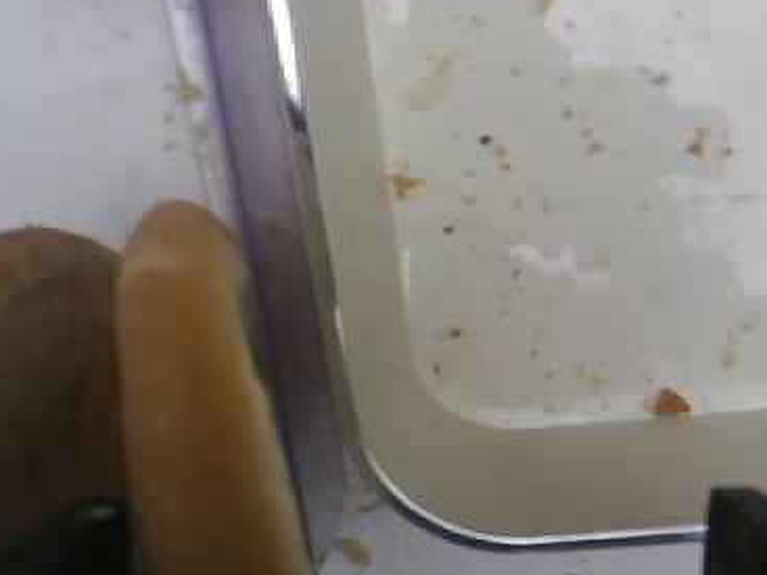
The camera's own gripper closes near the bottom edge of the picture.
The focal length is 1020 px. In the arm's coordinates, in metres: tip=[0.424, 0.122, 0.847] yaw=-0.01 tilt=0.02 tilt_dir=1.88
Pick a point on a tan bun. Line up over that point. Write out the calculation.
Tan bun: pixel (216, 513)
Spot straight below the gripper: (415, 351)
Error right in the image ≈ -0.020 m
Error up in the image ≈ 0.017 m, ignoring height (the point only appears below the landing spot because of the viewpoint)
Image right, in the arm's axes = (cos(yaw), sin(yaw)) = (cos(-0.01), sin(-0.01)) = (1.000, -0.010)
Image up, in the arm's axes = (-sin(yaw), cos(yaw)) = (0.010, 1.000)
Move = error right × image right + error up × image up = -0.020 × (1.000, -0.010) + 0.017 × (0.010, 1.000) = (-0.020, 0.017) m
New position = tip + move = (0.424, 0.122) + (-0.020, 0.017) = (0.404, 0.139) m
Distance to move = √((-0.020)² + 0.017²) = 0.026 m
Lined up to begin with (within 0.02 m)? 0.026 ≥ 0.02, so no
